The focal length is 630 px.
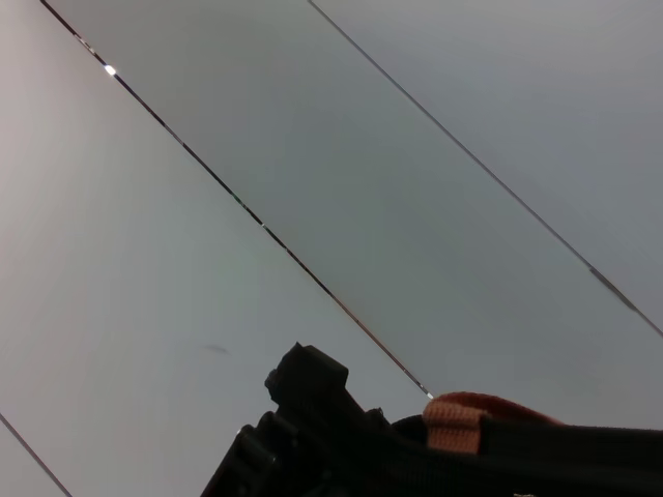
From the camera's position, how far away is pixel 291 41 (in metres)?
0.583

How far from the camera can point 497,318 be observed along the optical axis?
2.033 ft

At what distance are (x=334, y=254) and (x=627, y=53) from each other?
0.455 m

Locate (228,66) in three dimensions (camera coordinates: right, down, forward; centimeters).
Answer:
(-11.9, -19.8, 68.0)

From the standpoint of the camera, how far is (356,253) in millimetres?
734

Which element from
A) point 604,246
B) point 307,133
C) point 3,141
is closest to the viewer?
point 604,246

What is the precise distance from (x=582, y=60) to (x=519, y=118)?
6.9cm

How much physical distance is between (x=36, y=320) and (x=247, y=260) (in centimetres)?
26.5

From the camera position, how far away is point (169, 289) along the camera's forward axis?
813 millimetres

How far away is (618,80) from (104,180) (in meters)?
0.663

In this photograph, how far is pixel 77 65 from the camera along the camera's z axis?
0.883m

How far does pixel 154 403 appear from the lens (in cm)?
76.6

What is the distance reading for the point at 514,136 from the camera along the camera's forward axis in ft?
1.538

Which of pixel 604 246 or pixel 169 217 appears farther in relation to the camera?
pixel 169 217

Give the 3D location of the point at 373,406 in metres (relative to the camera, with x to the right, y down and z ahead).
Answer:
(0.046, 0.204, 0.820)

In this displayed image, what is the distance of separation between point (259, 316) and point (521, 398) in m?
0.344

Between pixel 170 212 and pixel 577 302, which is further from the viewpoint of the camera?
pixel 170 212

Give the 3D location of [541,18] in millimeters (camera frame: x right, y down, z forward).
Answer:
(127, -145, 396)

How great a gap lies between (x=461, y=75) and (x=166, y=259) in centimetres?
49.8

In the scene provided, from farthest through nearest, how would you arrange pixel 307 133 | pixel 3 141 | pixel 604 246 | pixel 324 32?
1. pixel 3 141
2. pixel 307 133
3. pixel 324 32
4. pixel 604 246

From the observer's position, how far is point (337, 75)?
1.862 ft

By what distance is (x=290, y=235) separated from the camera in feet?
2.712

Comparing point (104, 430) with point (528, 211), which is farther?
point (104, 430)
